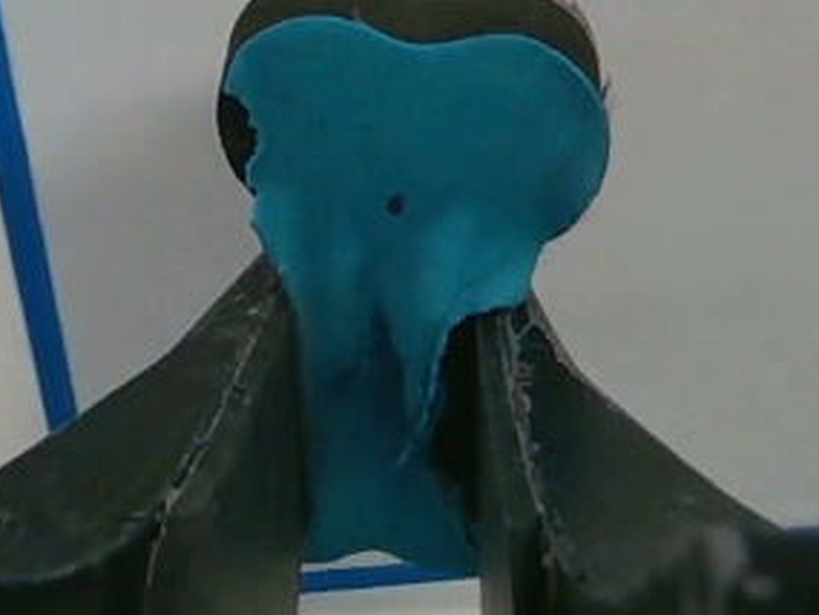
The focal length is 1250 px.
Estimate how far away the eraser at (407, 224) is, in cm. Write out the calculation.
True span ≈ 5.3 cm
Edges: (380, 550), (423, 43)
Span in the image = √((423 − 380)² + (550 − 43)²) = 509 px
Distance = focal length × true span ÷ span in the image = 1250 × 5.3 ÷ 509 = 13.0 cm
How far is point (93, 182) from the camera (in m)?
0.195
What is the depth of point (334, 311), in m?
0.123
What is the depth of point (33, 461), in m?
0.087
